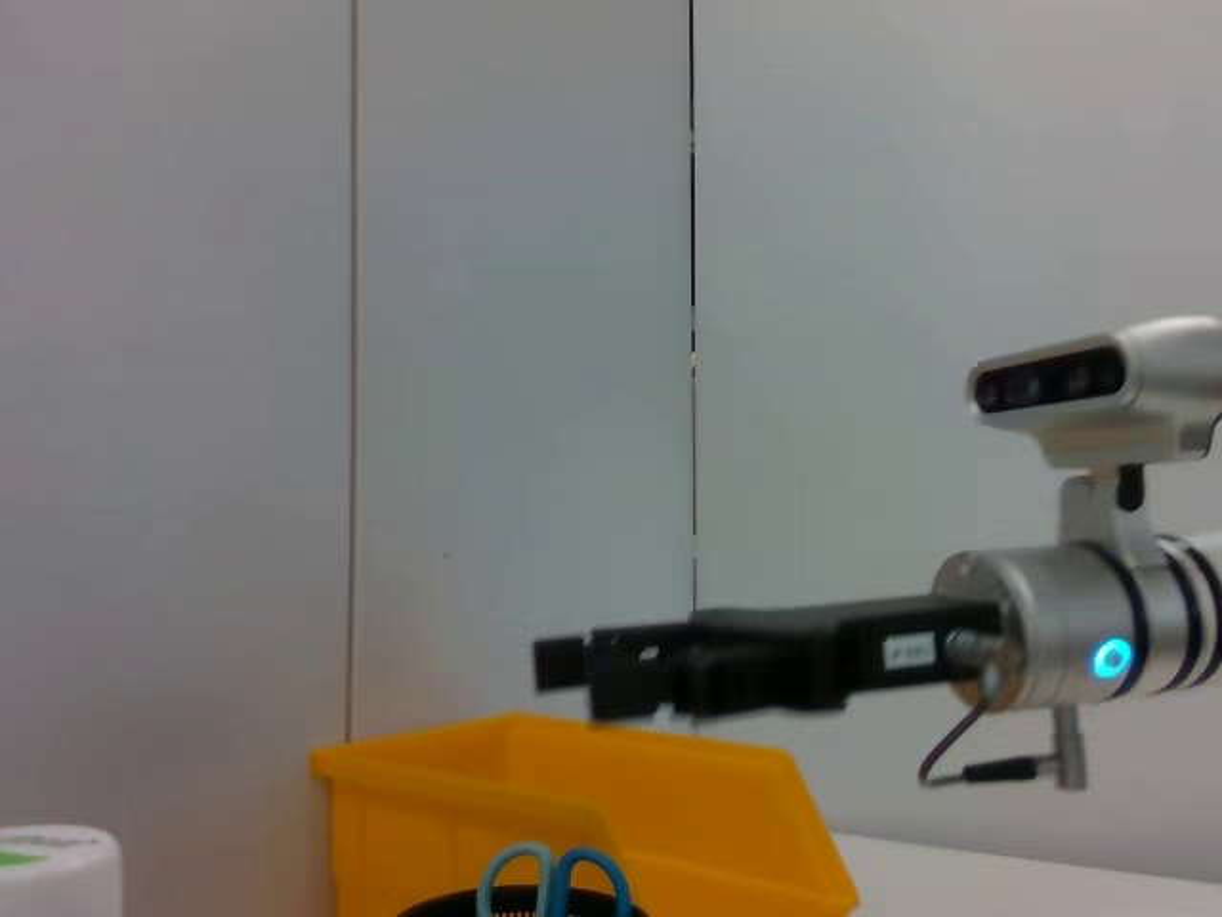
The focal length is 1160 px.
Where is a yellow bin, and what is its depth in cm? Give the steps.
Pixel: (715, 830)
Edges: (333, 815), (818, 815)
Size in pixels = 818 − 333 = 485 px
Physical size ≈ 22.5 cm
Distance = focal length × physical size / size in pixels = 1160 × 22.5 / 485 = 53.8 cm
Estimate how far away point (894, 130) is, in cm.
87.9
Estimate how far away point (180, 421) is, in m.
0.497
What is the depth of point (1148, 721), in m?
0.790
